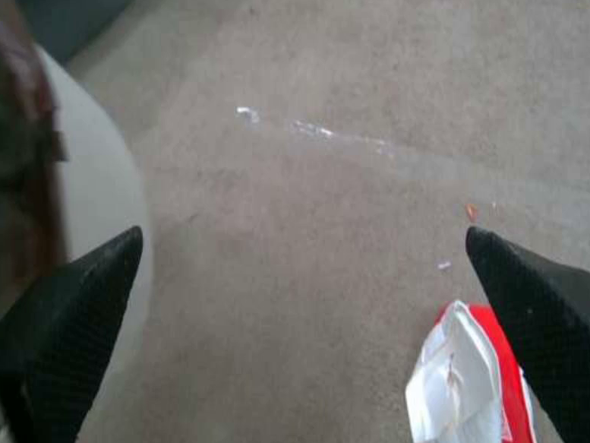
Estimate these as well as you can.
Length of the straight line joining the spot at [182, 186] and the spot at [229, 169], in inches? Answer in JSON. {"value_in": 2.5}
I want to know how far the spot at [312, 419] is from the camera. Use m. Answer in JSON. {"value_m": 0.321}
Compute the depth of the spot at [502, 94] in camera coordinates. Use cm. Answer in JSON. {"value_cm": 54.2}
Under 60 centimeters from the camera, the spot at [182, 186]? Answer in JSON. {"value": true}
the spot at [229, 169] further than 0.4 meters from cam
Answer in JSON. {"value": true}
